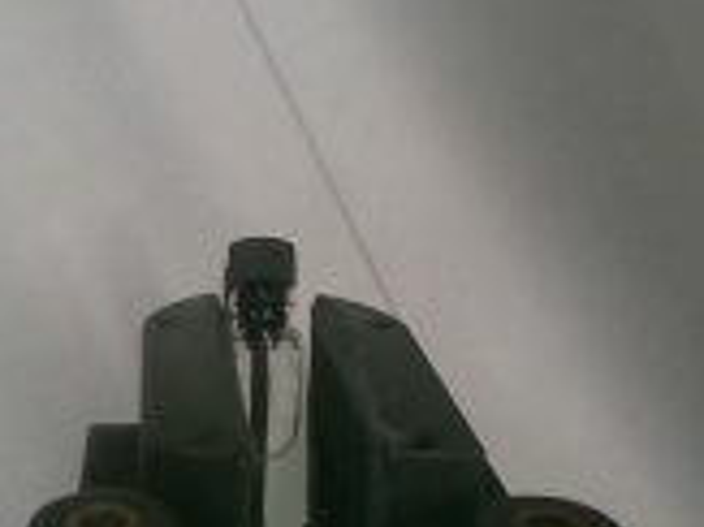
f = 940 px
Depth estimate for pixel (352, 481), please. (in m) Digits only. 0.084
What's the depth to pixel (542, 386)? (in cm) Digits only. 15.2
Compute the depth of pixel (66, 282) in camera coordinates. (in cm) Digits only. 14.5
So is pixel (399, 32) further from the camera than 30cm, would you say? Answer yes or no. no
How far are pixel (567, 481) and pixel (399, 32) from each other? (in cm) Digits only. 8.1
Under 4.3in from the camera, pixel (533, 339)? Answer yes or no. no
